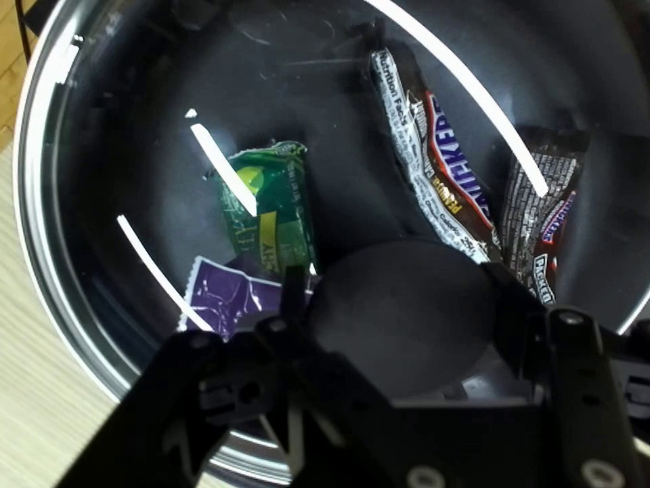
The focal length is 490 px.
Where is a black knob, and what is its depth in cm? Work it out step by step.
Location: (399, 318)
Edge pixels: (339, 261), (475, 363)
Apparent size = √((475 − 339)² + (363 − 261)²) = 170 px
Actual size ≈ 4.9 cm
Depth = focal length × actual size / apparent size = 490 × 4.9 / 170 = 14.1 cm
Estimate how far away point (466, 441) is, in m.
0.085
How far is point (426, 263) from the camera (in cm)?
14.8
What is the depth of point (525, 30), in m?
0.227
